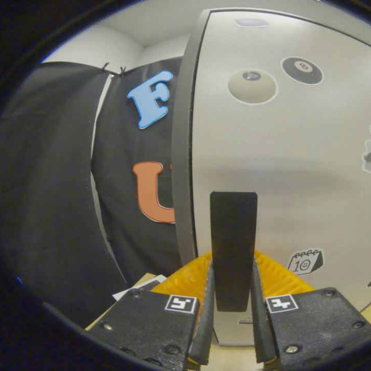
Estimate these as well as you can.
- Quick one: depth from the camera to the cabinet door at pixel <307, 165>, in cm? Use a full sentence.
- In this image, the depth of the cabinet door at pixel <307, 165> is roughly 11.5 centimeters.
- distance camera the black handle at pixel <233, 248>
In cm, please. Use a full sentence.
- The distance from the camera to the black handle at pixel <233, 248> is 10.6 centimeters.
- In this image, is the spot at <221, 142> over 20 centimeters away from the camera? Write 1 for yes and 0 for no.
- 0
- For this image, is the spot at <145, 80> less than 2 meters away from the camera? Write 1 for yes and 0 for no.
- 1
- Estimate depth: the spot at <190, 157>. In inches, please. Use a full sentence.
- Looking through the camera, the spot at <190, 157> is about 6.0 inches away.
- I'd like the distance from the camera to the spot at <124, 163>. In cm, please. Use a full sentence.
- The estimated depth of the spot at <124, 163> from the camera is 81.8 centimeters.
